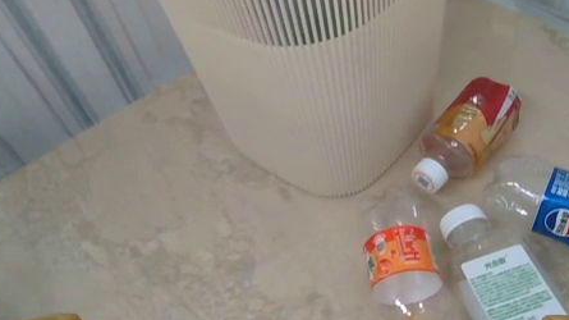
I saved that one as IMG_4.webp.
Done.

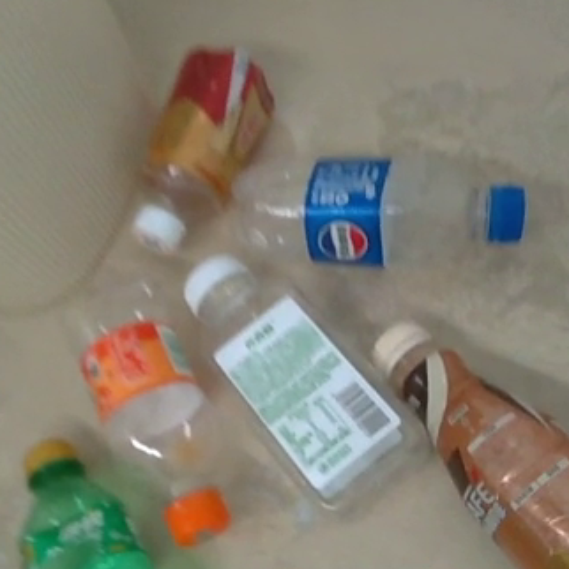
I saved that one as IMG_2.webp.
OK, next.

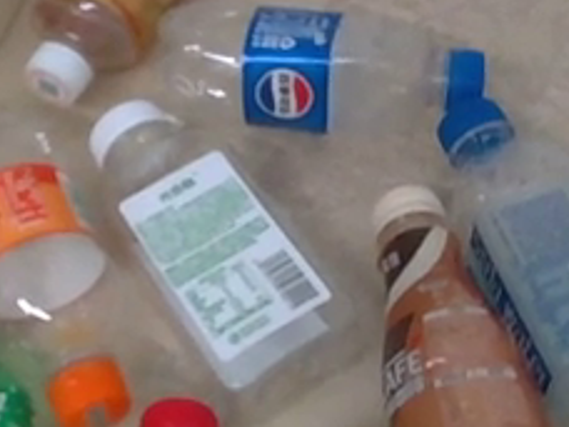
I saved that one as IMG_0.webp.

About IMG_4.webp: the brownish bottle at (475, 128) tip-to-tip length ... 134 millimetres.
